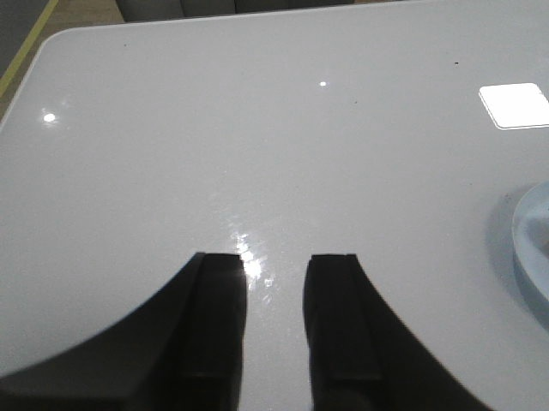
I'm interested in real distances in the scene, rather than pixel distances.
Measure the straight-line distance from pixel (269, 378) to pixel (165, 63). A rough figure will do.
19 inches
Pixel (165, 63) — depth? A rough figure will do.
25 inches
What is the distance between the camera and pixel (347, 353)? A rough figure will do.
3 inches
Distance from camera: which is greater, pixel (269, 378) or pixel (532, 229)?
Pixel (532, 229)
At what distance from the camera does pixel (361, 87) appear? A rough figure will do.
23 inches
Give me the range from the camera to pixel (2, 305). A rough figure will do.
16 inches
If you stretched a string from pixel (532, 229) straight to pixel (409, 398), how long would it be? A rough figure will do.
17 inches
